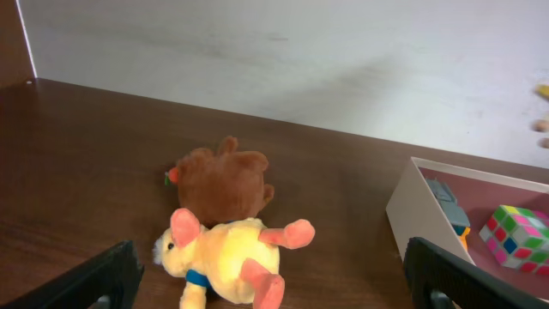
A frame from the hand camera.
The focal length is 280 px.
**Question:** Need the vertical delta between the gripper's pointing axis and the yellow plush located at (226, 257) in gripper coordinates.
**Answer:** 97 millimetres down

**Question:** Would the gripper still be short of the brown plush located at (224, 191) after advancing 200 millimetres in the direction it points?
**Answer:** no

**Question:** The brown plush located at (224, 191), left or right of the fingertips, and how much?
**Answer:** 52 millimetres to the left

**Question:** In gripper-forward terms, how far away is the yellow plush located at (226, 257) from the tips?
**Answer:** about 91 millimetres

**Question:** Relative to the gripper, how far over to the left or right is the yellow plush located at (226, 257)?
**Answer:** 38 millimetres to the left

**Question:** Along the approach axis only, how far from the fingertips to the cube located at (513, 234)?
**Answer:** about 190 millimetres

**Question:** Left/right offset of the cube located at (513, 234) with respect to the end effector?
**Answer:** 292 millimetres to the right

